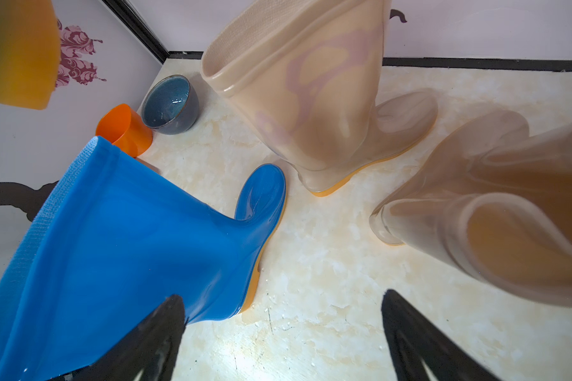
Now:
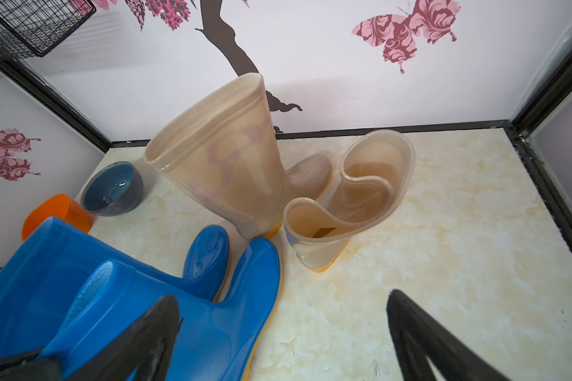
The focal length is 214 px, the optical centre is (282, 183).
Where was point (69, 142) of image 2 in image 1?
[129, 47]
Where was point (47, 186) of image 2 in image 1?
[113, 94]
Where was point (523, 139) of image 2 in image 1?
out of view
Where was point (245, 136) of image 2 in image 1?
[344, 50]
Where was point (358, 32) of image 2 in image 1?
out of view
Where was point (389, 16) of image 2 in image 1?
out of view
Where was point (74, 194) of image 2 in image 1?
[136, 106]
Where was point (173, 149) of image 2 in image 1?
[241, 60]
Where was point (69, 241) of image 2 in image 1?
[119, 171]
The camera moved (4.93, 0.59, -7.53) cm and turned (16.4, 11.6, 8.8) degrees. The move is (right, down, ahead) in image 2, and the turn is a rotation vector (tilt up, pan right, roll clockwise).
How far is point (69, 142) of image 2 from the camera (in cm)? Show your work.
In image 1: (129, 47)
Lens distortion: small, but non-square pixels can throw off triangulation
Depth by eye ≈ 67.9 cm
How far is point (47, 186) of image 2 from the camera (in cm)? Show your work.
In image 1: (113, 94)
Lens distortion: small
Corrected for the turn = (113, 94) rotated by (-16.4, -11.6, -8.8) degrees = (34, 182)
Disparity in x = 34 − 47 = -13 px
Pixels from centre = 34 − 282 = -248 px
Depth = (focal length × move right − pixels from centre × move ahead) / disparity = (214 × 4.93 − (-248) × (-7.53)) / (-13) = (1055.02 − 1867.44) / (-13) = -812.42 / (-13) = 62.5 cm
